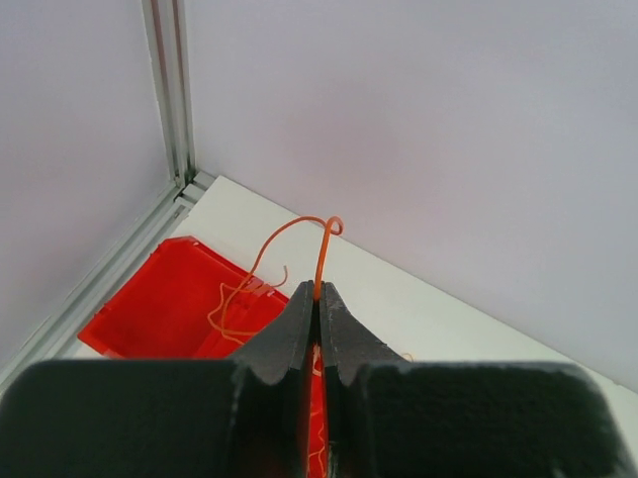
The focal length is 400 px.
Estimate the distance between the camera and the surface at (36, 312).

48.2 centimetres

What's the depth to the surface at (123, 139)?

48.3 centimetres

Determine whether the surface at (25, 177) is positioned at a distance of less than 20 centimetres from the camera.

no

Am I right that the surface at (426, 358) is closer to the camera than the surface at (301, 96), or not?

no

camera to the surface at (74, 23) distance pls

34.2 centimetres

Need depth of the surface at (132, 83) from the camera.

44.8 centimetres

